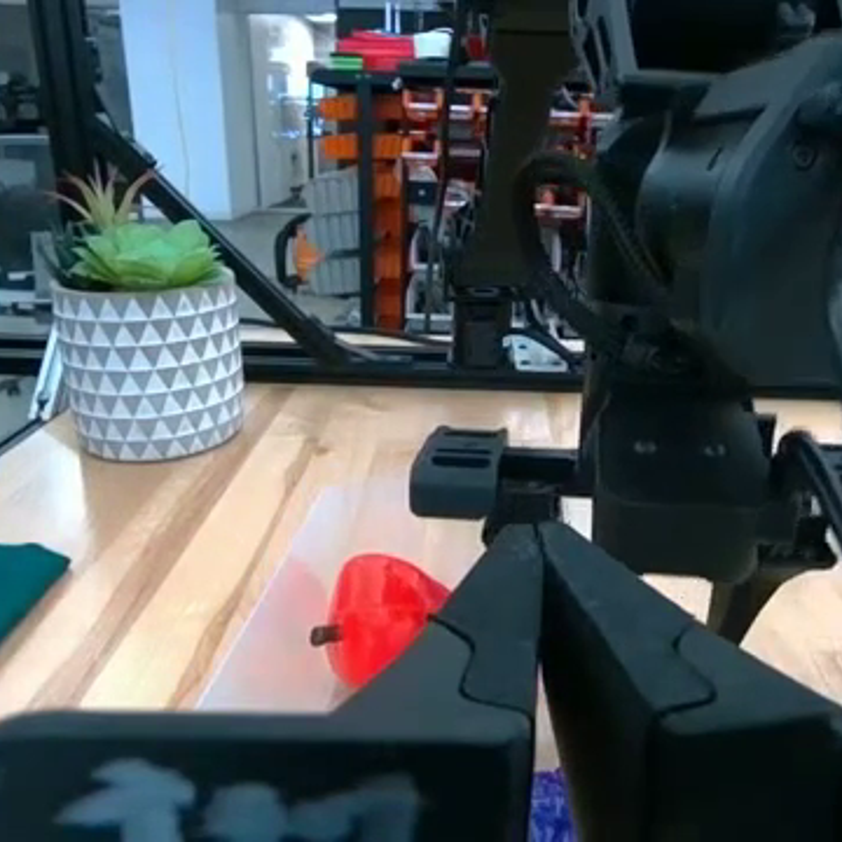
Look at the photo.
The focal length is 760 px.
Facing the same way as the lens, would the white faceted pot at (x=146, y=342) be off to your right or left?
Left.
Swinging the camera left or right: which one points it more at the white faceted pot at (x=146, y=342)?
Left.
